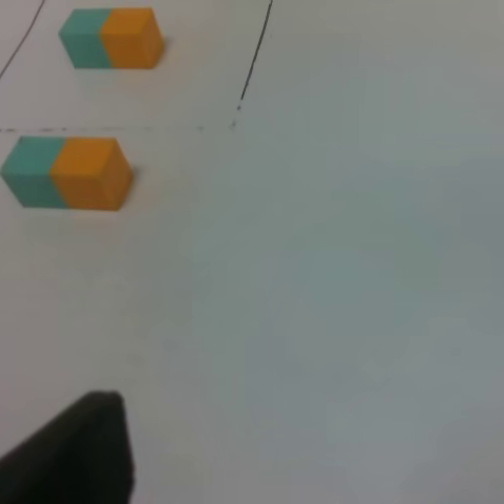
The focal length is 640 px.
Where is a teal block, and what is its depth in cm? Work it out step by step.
Position in the image: (26, 168)
Endpoints: (33, 137), (33, 206)
Size in the image = 206 - 137 = 69 px
Actual size: about 5.3 cm
Depth = focal length * actual size / size in the image = 640 * 5.3 / 69 = 49.2 cm
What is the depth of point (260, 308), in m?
0.423
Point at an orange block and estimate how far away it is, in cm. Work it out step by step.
Position in the image: (91, 175)
Endpoints: (49, 173), (131, 173)
Size in the image = 131 - 49 = 82 px
Actual size: about 6.0 cm
Depth = focal length * actual size / size in the image = 640 * 6.0 / 82 = 46.8 cm
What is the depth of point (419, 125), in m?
0.527
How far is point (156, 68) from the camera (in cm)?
60.2
